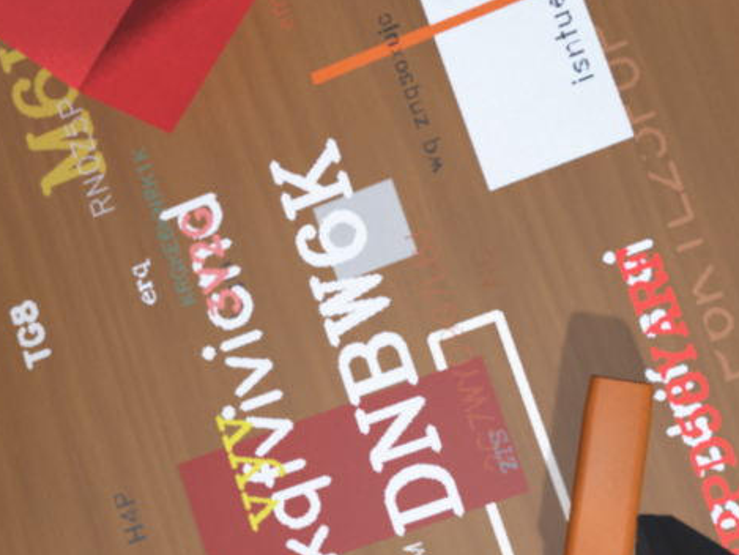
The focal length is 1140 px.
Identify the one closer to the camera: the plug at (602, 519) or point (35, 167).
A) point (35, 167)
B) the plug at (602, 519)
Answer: B
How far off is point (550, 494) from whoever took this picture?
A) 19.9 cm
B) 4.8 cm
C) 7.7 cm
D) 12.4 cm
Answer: A
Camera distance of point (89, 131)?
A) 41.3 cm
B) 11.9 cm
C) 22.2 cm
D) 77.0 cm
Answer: C
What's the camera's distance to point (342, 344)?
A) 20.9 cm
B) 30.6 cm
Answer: A
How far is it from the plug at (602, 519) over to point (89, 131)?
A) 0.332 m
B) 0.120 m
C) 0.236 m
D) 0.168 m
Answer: B
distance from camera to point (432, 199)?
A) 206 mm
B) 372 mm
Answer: A
